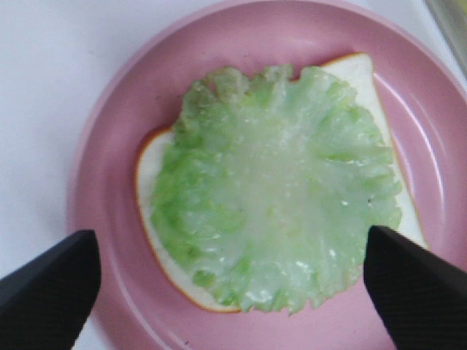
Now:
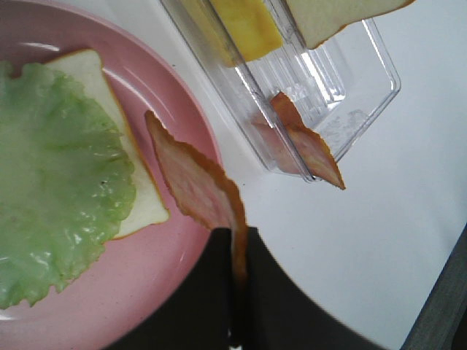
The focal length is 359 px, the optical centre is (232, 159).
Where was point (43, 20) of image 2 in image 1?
[323, 25]
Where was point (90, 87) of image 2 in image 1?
[361, 94]
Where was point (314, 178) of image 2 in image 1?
out of view
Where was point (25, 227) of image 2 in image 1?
[292, 235]
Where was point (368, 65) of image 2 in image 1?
out of view
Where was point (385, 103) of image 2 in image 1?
out of view
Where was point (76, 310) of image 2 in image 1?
[317, 329]
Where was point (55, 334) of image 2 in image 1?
[295, 349]
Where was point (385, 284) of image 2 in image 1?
out of view
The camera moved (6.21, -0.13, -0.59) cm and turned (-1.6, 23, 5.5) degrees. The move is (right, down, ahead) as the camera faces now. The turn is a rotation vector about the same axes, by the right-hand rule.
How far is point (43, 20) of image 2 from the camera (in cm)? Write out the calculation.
In image 1: (323, 25)
Lens distortion: small
Corrected for the turn = (323, 25) rotated by (1.6, -23, -5.5) degrees = (163, 14)
Shift in x = 163 - 43 = 120 px
Pixels from centre = 163 - 232 = -69 px
Depth = (focal length * move right - pixels from centre * move ahead) / shift = (359 * 6.21 - (-69) * (-0.59)) / 120 = (2229.39 - 40.71) / 120 = 2188.68 / 120 = 18.2 cm
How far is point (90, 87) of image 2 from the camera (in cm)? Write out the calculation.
In image 1: (361, 94)
Lens distortion: small
Corrected for the turn = (361, 94) rotated by (1.6, -23, -5.5) degrees = (205, 83)
Shift in x = 205 - 90 = 115 px
Pixels from centre = 205 - 232 = -27 px
Depth = (focal length * move right - pixels from centre * move ahead) / shift = (359 * 6.21 - (-27) * (-0.59)) / 115 = (2229.39 - 15.93) / 115 = 2213.46 / 115 = 19.2 cm
